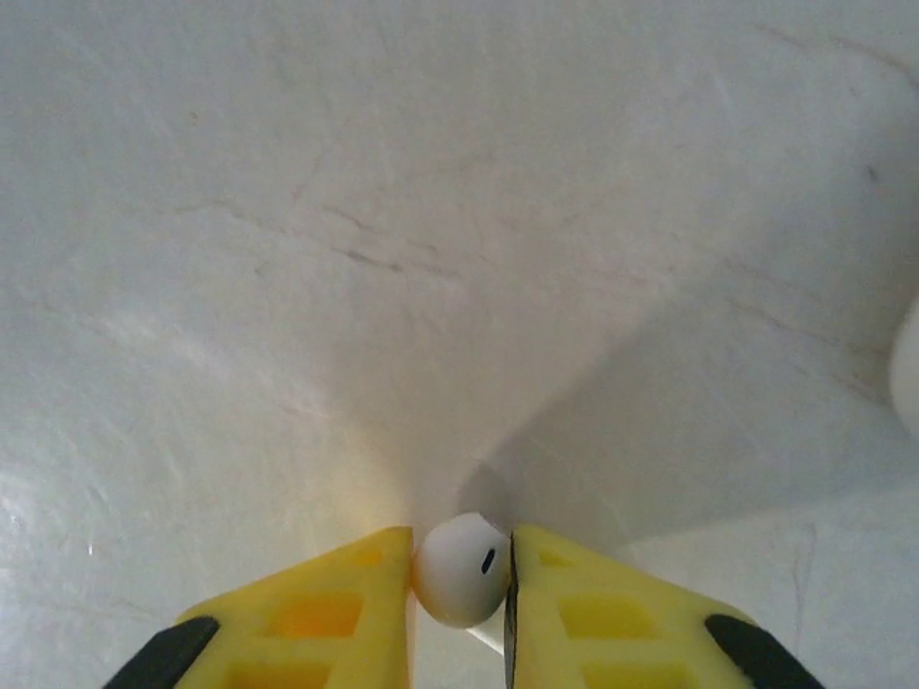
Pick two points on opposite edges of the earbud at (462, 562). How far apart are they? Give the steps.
Actual span ≈ 1.6 cm
Opposite edges: (462, 514), (462, 627)
Span in the image = 627 − 514 = 113 px
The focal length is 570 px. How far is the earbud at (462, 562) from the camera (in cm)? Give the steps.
Depth = focal length × actual span ÷ span in the image = 570 × 1.6 ÷ 113 = 8.1 cm
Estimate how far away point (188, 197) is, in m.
0.076
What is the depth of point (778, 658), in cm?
5.5
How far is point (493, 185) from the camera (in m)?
0.073
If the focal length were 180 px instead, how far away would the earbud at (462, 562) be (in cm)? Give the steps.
Depth = focal length × actual span ÷ span in the image = 180 × 1.6 ÷ 113 = 2.5 cm
